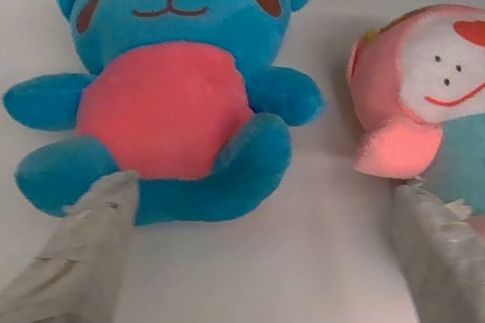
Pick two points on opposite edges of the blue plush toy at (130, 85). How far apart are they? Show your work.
Physical size ~ 15.0 cm
Opposite edges: (16, 85), (316, 85)
Apparent size = 316 - 16 = 300 px
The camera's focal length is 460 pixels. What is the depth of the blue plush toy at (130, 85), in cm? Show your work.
Distance from the camera = focal length * physical size / apparent size = 460 * 15.0 / 300 = 23.0 cm
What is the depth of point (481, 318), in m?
0.096
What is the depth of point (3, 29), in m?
0.304
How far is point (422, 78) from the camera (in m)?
0.254
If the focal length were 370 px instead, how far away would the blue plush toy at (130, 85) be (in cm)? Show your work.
Distance from the camera = focal length * physical size / apparent size = 370 * 15.0 / 300 = 18.5 cm
